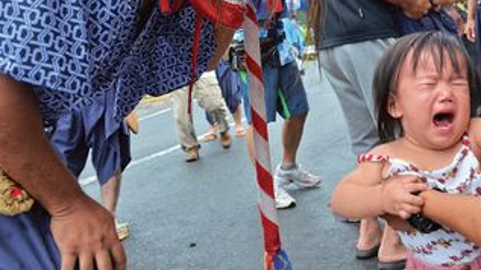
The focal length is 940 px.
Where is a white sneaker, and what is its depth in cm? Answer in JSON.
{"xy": [295, 178], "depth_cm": 493.4}
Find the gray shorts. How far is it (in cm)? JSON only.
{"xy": [355, 87], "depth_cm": 383.7}
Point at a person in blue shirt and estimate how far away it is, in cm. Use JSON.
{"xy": [281, 94], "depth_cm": 473.0}
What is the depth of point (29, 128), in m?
2.524
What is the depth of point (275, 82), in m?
4.733
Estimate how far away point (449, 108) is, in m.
2.936
